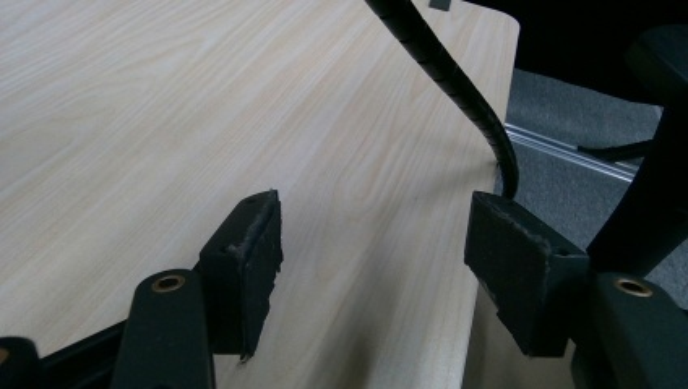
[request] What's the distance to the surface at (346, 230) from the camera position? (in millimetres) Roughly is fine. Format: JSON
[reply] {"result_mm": 179}
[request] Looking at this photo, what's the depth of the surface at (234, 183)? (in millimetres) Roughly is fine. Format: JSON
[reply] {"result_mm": 189}
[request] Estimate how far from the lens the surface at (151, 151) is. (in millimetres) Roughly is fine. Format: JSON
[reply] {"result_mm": 197}
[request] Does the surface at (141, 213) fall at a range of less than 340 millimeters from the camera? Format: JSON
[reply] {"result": true}
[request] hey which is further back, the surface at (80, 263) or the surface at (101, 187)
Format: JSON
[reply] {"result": "surface at (101, 187)"}
